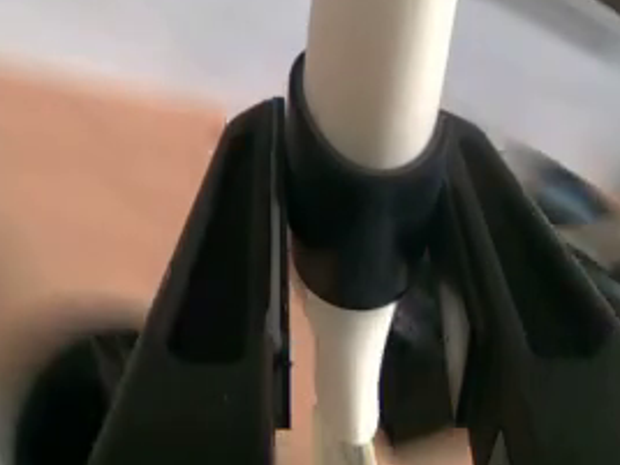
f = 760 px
Distance from camera: which is greater, the spot at pixel <139, 202> or the spot at pixel <33, 200>?
A) the spot at pixel <33, 200>
B) the spot at pixel <139, 202>
B

Say which is nearer to the lens: the spot at pixel <61, 375> or the spot at pixel <112, 82>.
A) the spot at pixel <61, 375>
B) the spot at pixel <112, 82>
A

camera to the spot at pixel <61, 86> distance pls
A) 81.0 centimeters
B) 176.9 centimeters
C) 37.1 centimeters
D) 17.0 centimeters
A

Does the spot at pixel <593, 17> or the spot at pixel <595, 149> sit farther from the camera?
A) the spot at pixel <595, 149>
B) the spot at pixel <593, 17>
A

how far between the spot at pixel <33, 200> and the spot at pixel <112, 82>
A) 43.0 centimeters
B) 80.4 centimeters
C) 23.0 centimeters
C

Quick check: how far is the spot at pixel <593, 17> from the spot at pixel <61, 86>?
A) 71.3 centimeters
B) 47.0 centimeters
A

